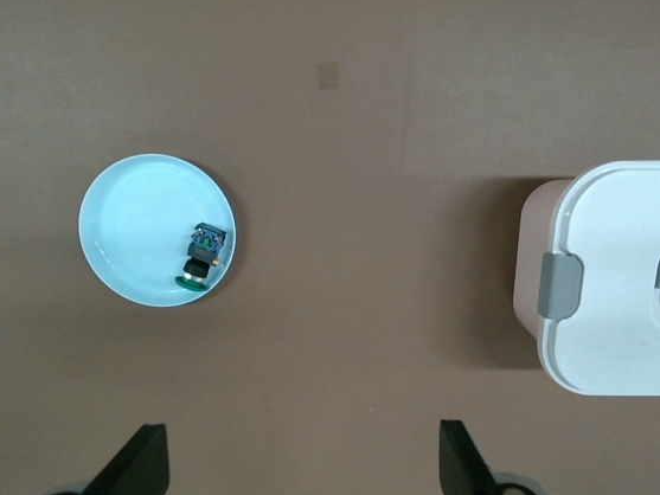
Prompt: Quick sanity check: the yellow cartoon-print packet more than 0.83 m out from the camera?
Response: yellow cartoon-print packet not visible

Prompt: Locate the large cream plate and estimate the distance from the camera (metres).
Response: not in this picture

